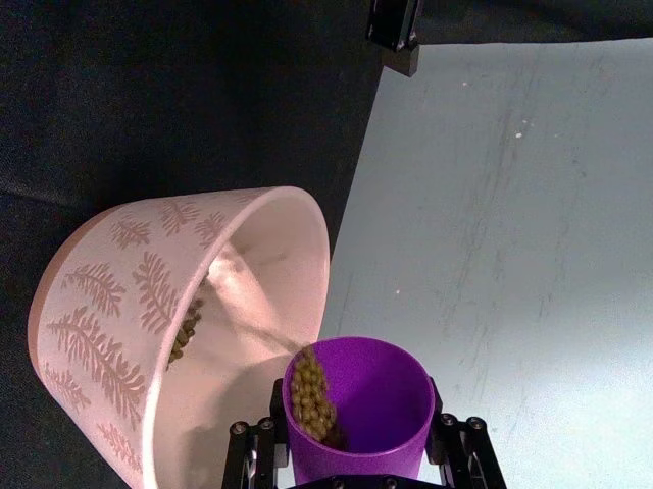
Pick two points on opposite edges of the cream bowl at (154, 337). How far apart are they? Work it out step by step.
Actual span ≈ 13.6 cm
Edges: (28, 337), (317, 337)
Span in the image = 317 − 28 = 289 px
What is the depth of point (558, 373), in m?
0.635
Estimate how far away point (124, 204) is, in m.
0.174
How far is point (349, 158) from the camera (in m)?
0.436
